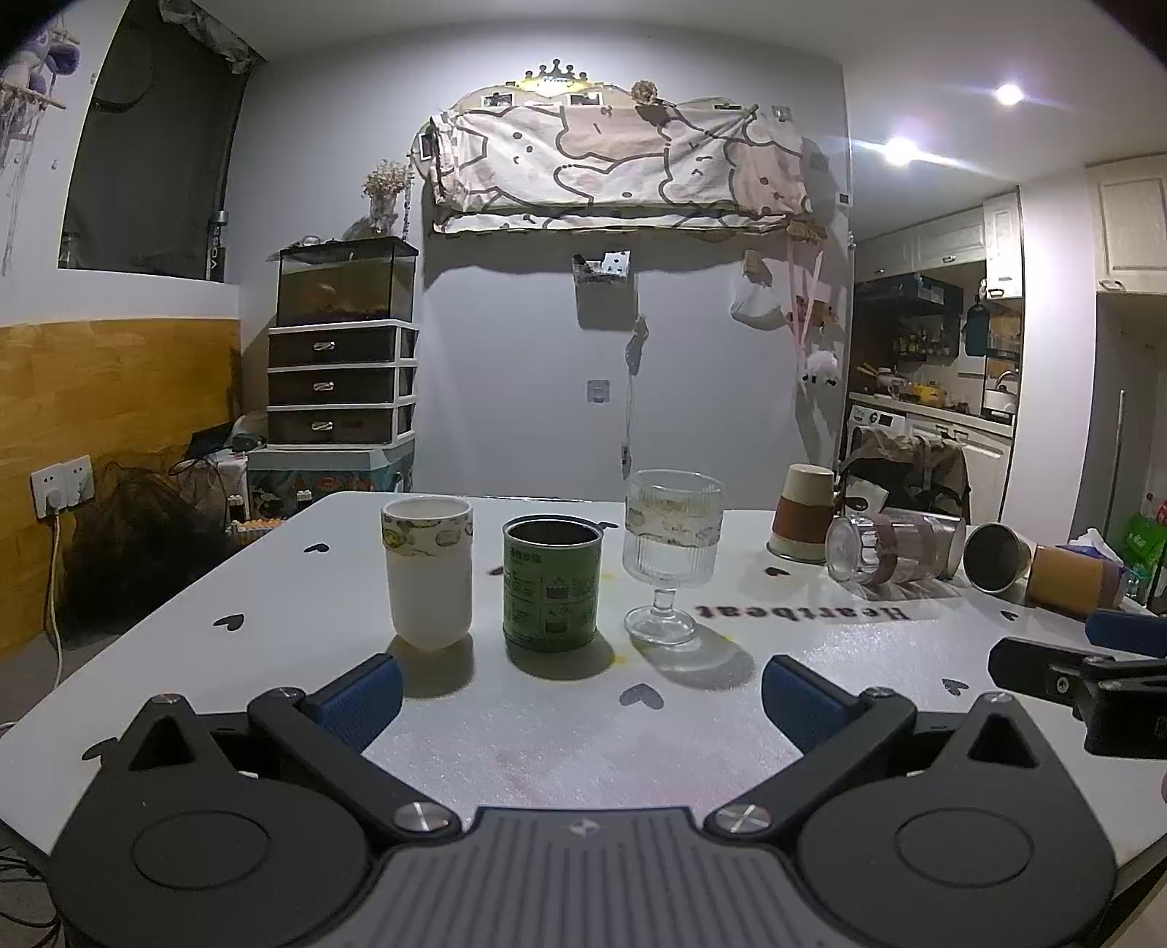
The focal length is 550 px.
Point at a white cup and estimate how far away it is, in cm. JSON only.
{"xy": [428, 572], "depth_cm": 35.4}
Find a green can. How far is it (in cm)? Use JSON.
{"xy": [551, 584], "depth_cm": 37.8}
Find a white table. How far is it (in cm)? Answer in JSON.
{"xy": [553, 736], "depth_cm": 30.0}
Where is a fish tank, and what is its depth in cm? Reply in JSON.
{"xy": [346, 286], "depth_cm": 106.1}
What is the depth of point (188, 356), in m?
1.034
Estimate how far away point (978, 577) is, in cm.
53.1
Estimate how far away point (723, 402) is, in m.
1.332
